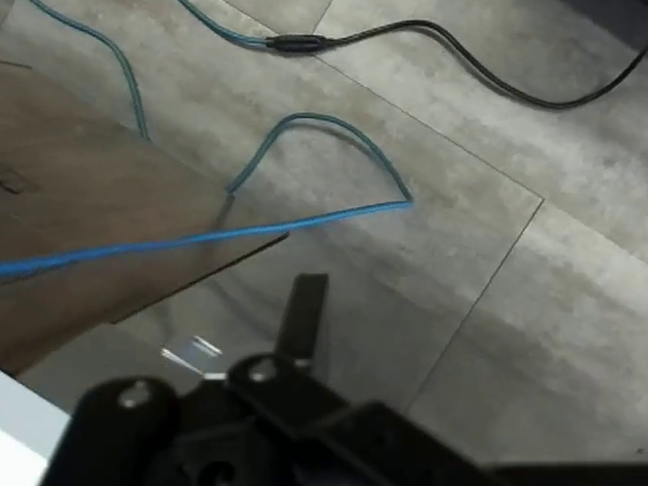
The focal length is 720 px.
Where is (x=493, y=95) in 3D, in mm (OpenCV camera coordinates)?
(269, -235, 1105)

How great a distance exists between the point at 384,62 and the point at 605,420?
67.3cm

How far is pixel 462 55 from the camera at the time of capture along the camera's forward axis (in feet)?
3.612

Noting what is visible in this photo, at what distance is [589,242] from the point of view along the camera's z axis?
111.4 centimetres

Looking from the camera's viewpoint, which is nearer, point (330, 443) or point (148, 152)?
point (330, 443)

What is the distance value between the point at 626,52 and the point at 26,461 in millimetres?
1023

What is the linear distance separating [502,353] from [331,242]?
0.329 meters

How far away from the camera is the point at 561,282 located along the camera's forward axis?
1126 mm

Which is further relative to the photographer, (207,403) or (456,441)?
(456,441)

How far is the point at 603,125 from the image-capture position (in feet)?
3.575

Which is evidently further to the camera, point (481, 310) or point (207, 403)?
point (481, 310)

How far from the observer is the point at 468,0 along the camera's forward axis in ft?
3.570

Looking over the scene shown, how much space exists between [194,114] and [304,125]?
7.12 inches

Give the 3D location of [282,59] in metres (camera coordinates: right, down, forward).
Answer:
(-0.065, -0.295, 1.142)

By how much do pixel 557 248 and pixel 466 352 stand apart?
223 millimetres

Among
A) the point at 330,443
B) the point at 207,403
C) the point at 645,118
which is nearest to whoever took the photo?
the point at 330,443

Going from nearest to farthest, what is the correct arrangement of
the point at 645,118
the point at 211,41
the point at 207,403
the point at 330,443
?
the point at 330,443, the point at 207,403, the point at 645,118, the point at 211,41

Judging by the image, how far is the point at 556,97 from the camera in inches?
42.99

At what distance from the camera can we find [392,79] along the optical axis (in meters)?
1.121

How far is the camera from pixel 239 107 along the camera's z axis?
1.163 metres

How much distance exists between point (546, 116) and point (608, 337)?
1.207 feet

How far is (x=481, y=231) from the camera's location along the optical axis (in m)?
1.134

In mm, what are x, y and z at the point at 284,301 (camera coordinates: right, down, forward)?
(-62, 93, 1171)
